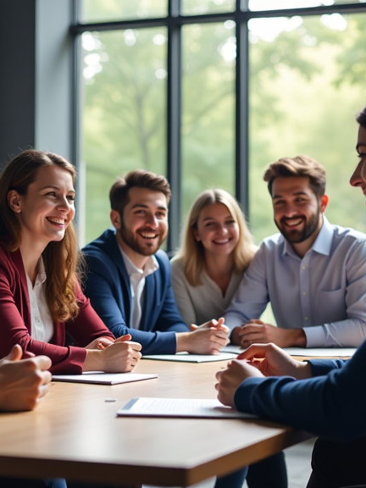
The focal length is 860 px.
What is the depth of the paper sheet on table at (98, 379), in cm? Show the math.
Opposite edges: (52, 378), (155, 378)
Real span ~ 28.4 cm
Apparent span = 155 - 52 = 103 px
Depth = focal length * real span / apparent span = 860 * 28.4 / 103 = 237.1 cm
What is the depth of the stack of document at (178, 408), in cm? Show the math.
Opposite edges: (116, 413), (257, 416)
Real span ~ 28.9 cm
Apparent span = sqrt((257 - 116)**2 + (416 - 413)**2) = 141 px
Depth = focal length * real span / apparent span = 860 * 28.9 / 141 = 176.3 cm
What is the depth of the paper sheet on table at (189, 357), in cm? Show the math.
Opposite edges: (142, 357), (235, 357)
Real span ~ 32.2 cm
Apparent span = 235 - 142 = 93 px
Depth = focal length * real span / apparent span = 860 * 32.2 / 93 = 297.8 cm
